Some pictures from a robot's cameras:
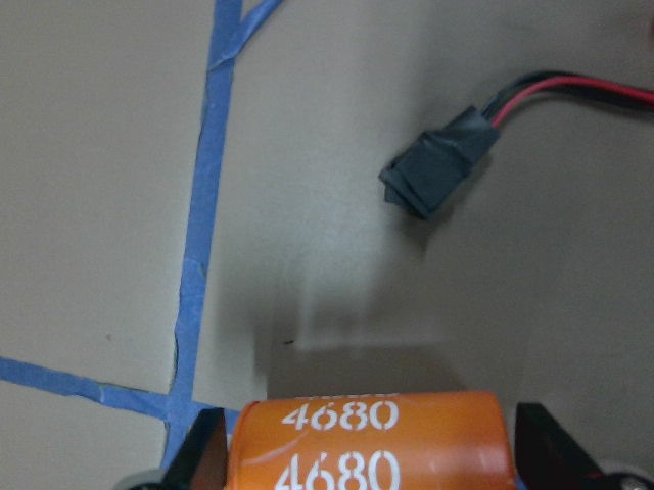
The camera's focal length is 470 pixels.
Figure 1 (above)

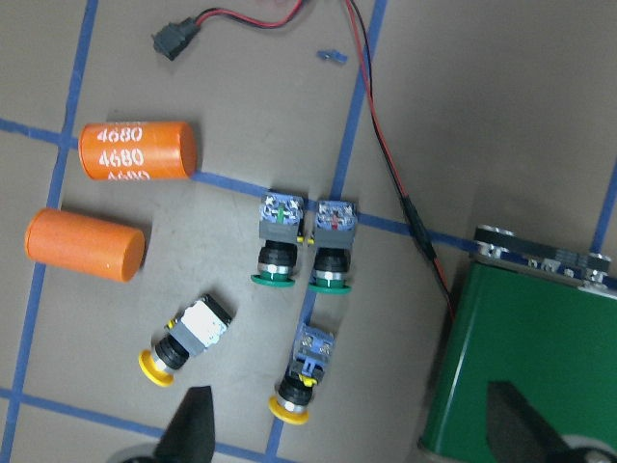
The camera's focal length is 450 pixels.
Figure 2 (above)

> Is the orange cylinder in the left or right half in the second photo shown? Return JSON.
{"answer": "left"}
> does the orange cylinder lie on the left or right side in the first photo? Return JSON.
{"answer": "right"}
